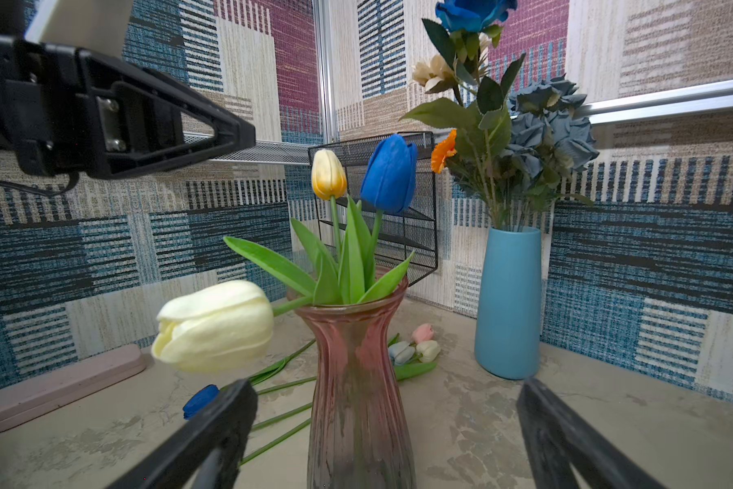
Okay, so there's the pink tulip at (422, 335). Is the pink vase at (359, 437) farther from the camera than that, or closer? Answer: closer
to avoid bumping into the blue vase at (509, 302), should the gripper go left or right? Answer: left
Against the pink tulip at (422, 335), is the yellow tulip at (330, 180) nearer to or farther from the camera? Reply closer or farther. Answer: closer
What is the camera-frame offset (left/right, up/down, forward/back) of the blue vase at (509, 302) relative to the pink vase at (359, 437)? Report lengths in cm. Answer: right by 20.1 cm, then up by 5.7 cm, then forward by 19.2 cm
